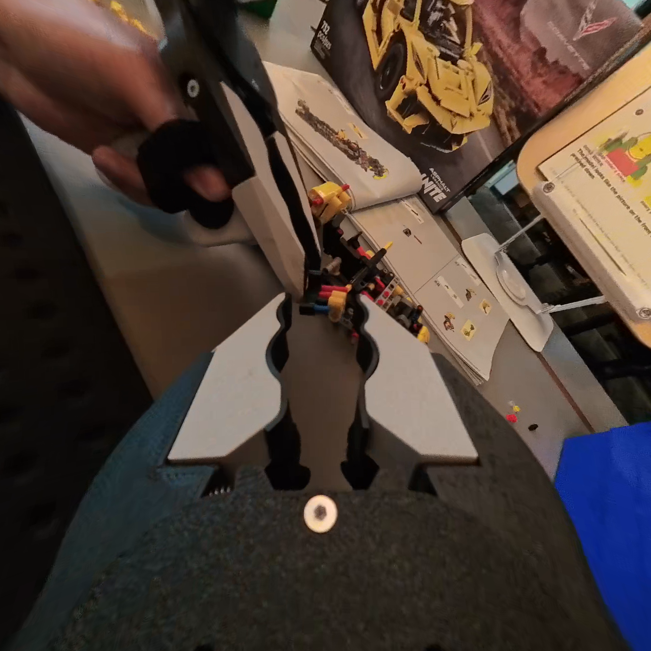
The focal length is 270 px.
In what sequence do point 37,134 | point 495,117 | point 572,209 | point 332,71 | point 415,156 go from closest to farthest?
1. point 37,134
2. point 572,209
3. point 495,117
4. point 415,156
5. point 332,71

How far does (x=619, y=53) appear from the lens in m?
0.295

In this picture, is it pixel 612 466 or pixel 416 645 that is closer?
pixel 416 645

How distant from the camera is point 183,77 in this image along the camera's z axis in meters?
0.109

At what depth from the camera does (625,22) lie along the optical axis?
281 millimetres

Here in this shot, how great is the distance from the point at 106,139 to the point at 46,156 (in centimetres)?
7.8

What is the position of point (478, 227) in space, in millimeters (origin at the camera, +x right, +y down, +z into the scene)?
(313, -200, 560)

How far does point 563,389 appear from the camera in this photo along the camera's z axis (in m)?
0.443

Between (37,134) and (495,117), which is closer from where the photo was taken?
(37,134)

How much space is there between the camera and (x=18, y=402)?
11.6 centimetres

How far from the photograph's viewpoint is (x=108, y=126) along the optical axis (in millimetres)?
145

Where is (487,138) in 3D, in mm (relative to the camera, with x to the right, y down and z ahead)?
(228, -263, 385)

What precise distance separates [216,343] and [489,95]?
1.542ft

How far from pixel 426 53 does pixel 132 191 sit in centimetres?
46.6

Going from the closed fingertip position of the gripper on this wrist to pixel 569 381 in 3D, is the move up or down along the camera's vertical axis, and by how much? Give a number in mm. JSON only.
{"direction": "down", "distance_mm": 111}

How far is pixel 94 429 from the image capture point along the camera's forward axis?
0.126 metres

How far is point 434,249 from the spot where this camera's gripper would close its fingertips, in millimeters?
322

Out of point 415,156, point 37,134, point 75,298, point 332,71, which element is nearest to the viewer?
point 75,298

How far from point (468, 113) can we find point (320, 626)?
20.86 inches

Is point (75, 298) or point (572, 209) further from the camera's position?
point (572, 209)

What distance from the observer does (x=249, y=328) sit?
0.348ft

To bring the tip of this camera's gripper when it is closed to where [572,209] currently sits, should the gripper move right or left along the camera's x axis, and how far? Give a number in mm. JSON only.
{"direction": "right", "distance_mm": 315}

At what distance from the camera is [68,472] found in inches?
4.56

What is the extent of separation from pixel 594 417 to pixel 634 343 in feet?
6.850

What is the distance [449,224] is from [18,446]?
1.844 ft

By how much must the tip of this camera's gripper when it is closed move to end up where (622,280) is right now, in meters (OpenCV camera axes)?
(0.361, -0.039, 0.179)

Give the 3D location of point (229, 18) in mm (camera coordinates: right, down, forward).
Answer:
(-49, -157, 140)
